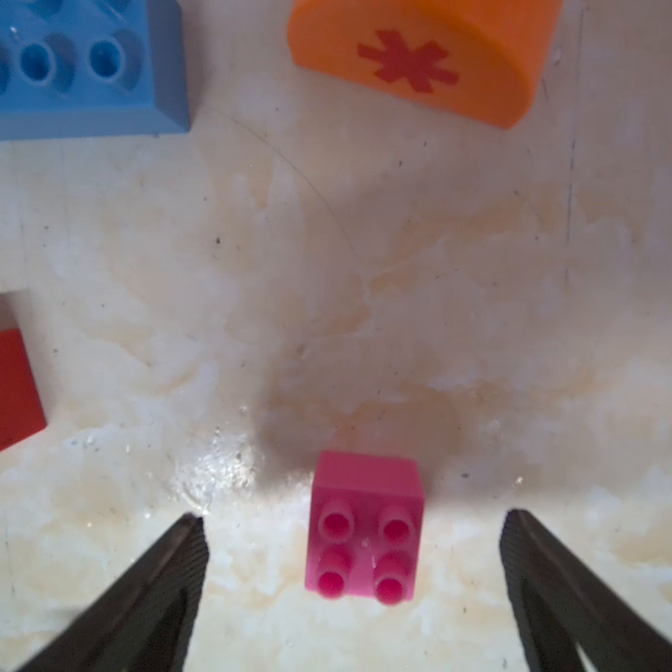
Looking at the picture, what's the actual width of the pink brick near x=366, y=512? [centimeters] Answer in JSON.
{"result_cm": 3.1}
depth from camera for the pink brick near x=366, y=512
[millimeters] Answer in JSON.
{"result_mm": 108}
